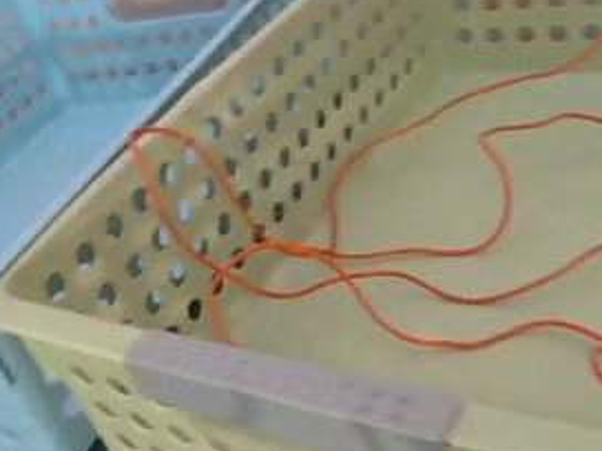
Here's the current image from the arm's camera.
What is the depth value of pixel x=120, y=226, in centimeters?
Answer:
27 centimetres.
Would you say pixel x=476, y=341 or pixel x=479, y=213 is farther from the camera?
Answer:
Pixel x=479, y=213.
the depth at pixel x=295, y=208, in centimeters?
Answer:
35 centimetres.
